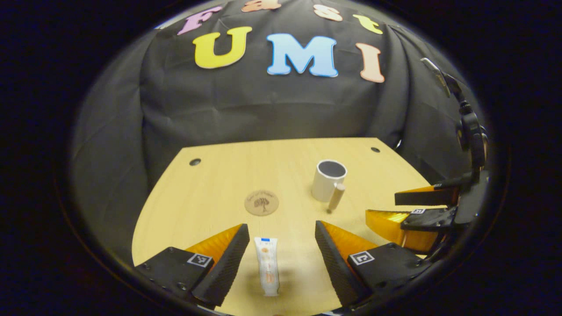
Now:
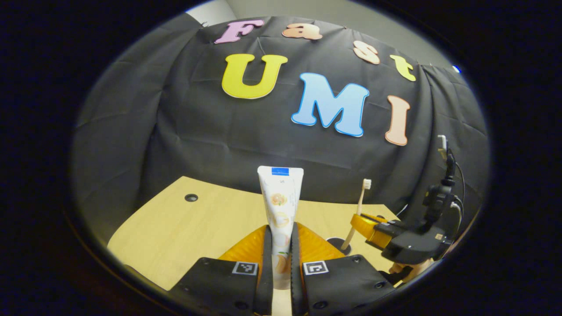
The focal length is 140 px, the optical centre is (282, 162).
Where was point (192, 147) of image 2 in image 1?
[184, 121]
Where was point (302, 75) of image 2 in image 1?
[268, 37]
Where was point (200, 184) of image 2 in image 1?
[199, 148]
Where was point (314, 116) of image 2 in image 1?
[288, 65]
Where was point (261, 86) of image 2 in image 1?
[232, 53]
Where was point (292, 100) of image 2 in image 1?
[264, 57]
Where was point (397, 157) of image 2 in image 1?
[378, 93]
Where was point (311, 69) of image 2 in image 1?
[276, 31]
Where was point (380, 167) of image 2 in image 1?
[364, 100]
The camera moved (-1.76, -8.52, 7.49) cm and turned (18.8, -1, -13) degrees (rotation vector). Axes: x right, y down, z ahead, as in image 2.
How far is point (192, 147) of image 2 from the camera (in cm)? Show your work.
In image 1: (184, 121)
Lens distortion: too large to triangulate
Estimated depth ≈ 76.0 cm
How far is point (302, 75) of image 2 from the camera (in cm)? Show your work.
In image 1: (268, 37)
Lens distortion: too large to triangulate
Estimated depth ≈ 63.7 cm
